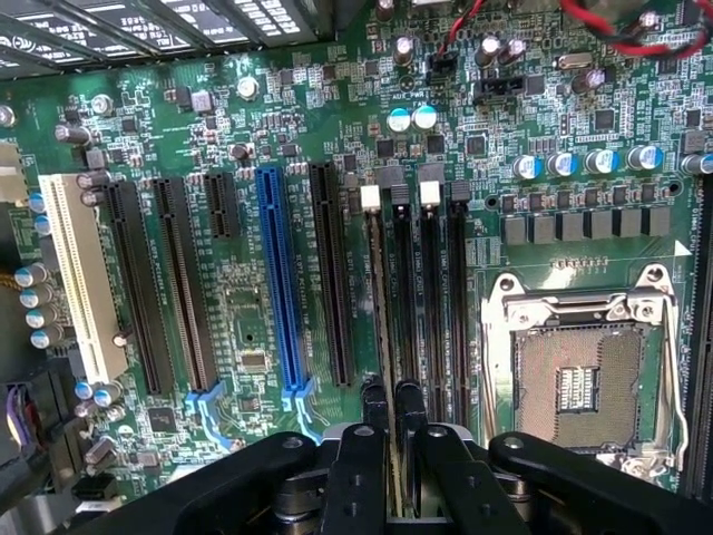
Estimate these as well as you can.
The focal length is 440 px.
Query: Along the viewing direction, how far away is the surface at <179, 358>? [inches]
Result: about 7.5 inches
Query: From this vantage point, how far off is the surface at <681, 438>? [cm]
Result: about 17.9 centimeters
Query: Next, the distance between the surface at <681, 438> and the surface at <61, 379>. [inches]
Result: about 10.4 inches
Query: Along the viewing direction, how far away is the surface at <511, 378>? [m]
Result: about 0.180 meters
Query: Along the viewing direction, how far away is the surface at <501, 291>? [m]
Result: about 0.173 meters
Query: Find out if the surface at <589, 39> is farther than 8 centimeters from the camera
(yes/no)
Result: yes
